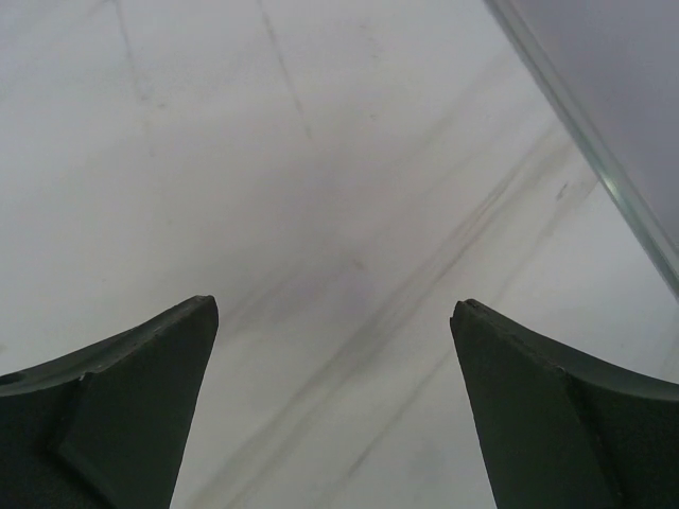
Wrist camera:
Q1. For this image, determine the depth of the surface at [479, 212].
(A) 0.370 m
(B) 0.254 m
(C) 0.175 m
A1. (B) 0.254 m

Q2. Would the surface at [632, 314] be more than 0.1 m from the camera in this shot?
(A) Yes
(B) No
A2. (A) Yes

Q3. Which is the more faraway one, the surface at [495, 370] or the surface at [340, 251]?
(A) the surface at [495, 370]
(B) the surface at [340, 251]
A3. (B) the surface at [340, 251]

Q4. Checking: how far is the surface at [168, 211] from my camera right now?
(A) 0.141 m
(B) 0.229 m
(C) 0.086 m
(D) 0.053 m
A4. (B) 0.229 m

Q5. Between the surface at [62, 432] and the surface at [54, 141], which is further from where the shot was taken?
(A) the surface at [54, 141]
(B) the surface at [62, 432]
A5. (A) the surface at [54, 141]

